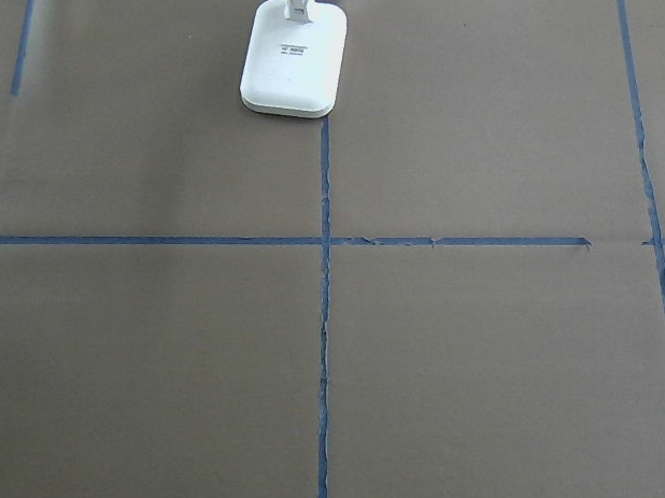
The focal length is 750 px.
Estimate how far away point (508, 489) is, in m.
0.793
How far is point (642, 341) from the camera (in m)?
0.854
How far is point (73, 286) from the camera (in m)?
0.870
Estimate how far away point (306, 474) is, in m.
0.796
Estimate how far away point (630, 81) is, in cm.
98.1
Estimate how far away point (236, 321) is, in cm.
85.9
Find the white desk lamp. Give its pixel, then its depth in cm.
(292, 67), 95.7 cm
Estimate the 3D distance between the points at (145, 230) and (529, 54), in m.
0.547
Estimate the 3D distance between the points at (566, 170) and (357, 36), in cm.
33.2
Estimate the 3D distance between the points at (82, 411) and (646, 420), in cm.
61.5
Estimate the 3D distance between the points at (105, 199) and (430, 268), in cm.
40.2
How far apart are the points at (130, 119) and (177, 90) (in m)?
0.073
